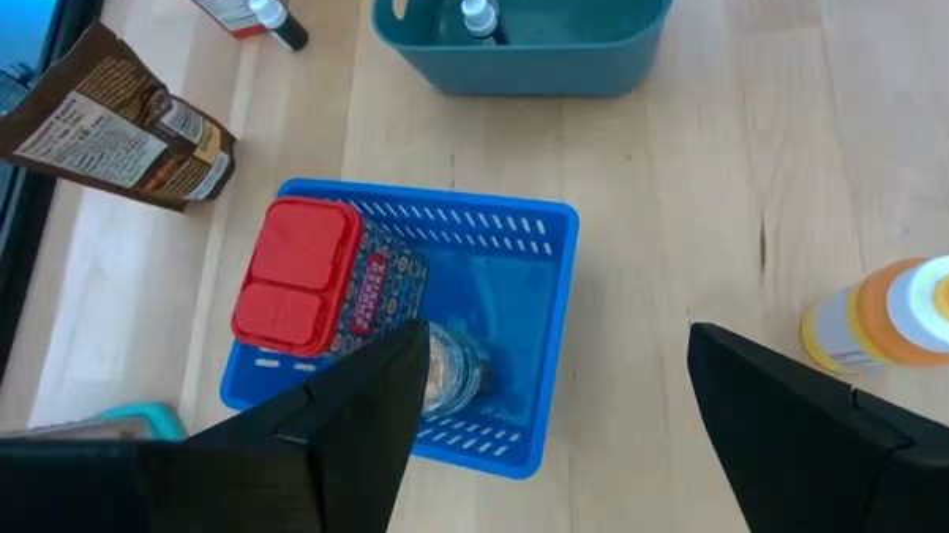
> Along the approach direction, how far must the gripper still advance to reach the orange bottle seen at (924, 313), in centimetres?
~3.6 centimetres.
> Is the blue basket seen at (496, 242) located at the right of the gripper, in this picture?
No.
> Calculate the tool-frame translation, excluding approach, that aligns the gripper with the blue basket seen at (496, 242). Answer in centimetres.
1.8 centimetres left / 2.9 centimetres down.
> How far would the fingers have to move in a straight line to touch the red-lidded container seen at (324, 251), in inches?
~5.3 inches.
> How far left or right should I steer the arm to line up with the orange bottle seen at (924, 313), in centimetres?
11.0 centimetres right.
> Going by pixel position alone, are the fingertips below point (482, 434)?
No.
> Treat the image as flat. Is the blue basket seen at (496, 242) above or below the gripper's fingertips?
Above.
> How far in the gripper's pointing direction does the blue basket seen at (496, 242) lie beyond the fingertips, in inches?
~6.1 inches.
